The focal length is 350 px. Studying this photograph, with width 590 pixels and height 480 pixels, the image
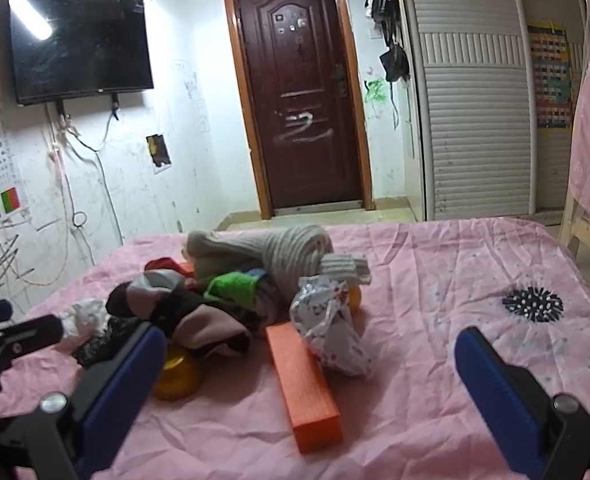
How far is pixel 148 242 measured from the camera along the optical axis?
486mm

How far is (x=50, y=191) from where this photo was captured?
3.573 ft

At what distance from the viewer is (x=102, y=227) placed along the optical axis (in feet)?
4.559

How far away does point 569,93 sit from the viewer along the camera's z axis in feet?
5.224

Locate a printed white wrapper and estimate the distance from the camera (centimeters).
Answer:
[331, 326], 18.7 centimeters

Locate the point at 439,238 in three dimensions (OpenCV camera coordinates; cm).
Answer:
(15.2, -0.2, 34.7)

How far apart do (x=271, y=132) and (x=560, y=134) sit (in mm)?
2133

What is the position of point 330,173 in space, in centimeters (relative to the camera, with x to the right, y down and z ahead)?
(28.3, -52.8, 273.8)

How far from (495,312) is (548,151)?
2.228 m

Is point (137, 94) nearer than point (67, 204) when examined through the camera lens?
No

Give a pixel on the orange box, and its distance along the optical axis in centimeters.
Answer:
(306,389), 17.4 centimeters

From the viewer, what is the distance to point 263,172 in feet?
9.014

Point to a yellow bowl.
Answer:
(178, 377)

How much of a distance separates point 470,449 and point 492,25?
7.211ft

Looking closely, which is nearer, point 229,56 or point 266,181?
point 229,56

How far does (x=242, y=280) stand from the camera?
0.247m

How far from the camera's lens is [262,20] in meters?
2.338

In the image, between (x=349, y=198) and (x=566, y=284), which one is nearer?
(x=566, y=284)

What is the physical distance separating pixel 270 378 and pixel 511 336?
0.166m

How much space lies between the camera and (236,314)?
25.2 centimetres
